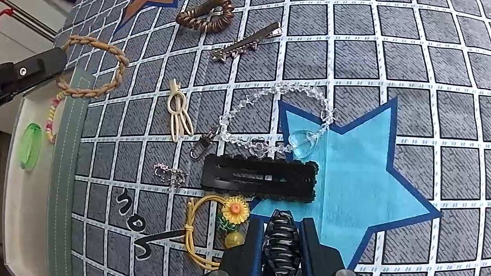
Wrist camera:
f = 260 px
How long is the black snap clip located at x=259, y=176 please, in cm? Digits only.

8.0

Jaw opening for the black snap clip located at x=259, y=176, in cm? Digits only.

2.6

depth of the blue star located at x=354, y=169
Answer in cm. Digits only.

16.9

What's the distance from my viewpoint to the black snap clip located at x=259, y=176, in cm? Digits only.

17.7

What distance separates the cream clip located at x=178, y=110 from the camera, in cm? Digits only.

20.5

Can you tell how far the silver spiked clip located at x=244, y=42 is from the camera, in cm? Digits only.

20.1

